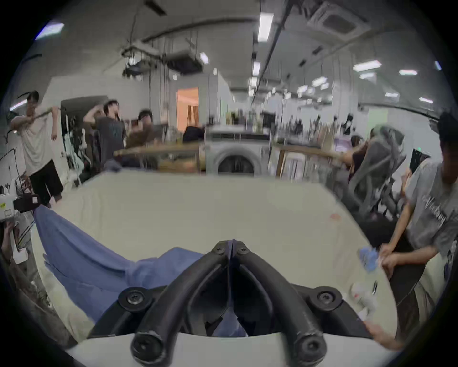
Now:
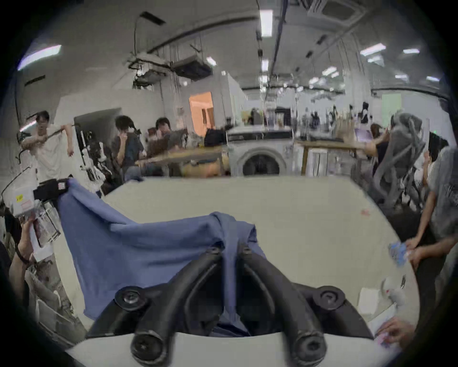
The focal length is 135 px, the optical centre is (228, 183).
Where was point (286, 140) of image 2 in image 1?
[263, 143]
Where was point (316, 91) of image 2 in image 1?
[304, 99]
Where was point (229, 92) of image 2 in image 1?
[217, 91]
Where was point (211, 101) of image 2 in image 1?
[198, 98]
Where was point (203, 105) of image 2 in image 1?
[190, 101]
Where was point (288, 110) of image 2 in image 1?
[273, 115]
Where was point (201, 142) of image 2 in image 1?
[180, 137]
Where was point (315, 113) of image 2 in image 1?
[299, 121]
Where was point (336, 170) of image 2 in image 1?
[314, 177]
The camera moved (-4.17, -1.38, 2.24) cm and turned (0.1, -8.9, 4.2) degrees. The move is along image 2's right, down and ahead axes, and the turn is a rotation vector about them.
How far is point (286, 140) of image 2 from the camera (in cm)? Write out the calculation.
Same point in image 1: (263, 143)
Lens distortion: too large to triangulate
Estimated depth ≈ 105.1 cm
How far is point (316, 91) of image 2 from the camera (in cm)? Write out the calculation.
Same point in image 1: (304, 99)
Lens distortion: too large to triangulate
Estimated depth ≈ 531.0 cm
